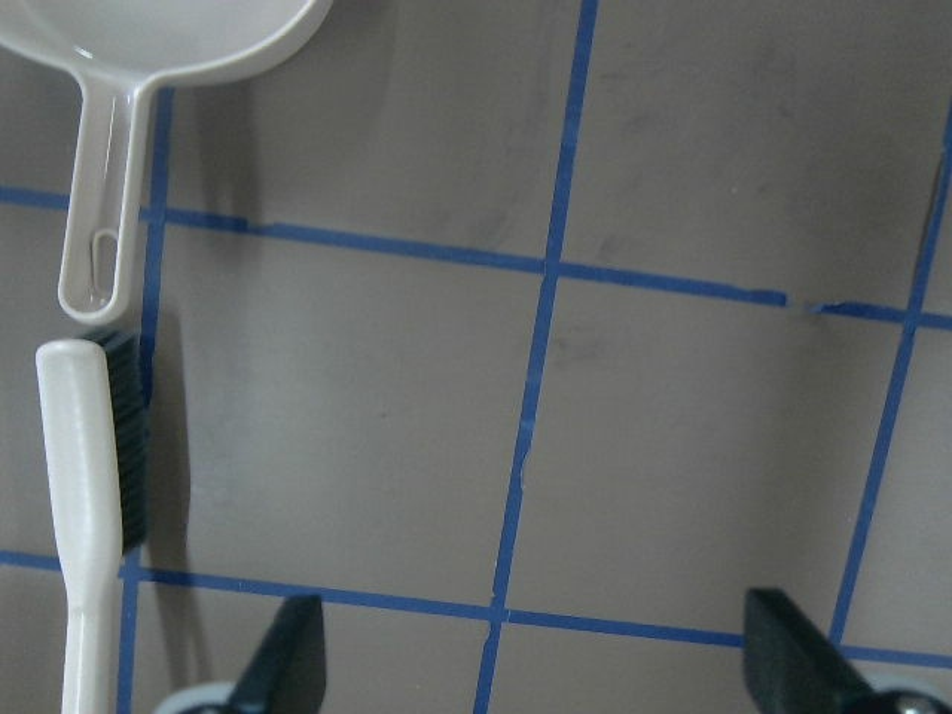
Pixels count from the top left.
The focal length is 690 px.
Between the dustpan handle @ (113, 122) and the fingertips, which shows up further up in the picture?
the dustpan handle @ (113, 122)
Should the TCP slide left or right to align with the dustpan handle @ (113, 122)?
left
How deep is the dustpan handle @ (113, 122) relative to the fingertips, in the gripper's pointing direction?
approximately 22.7 centimeters
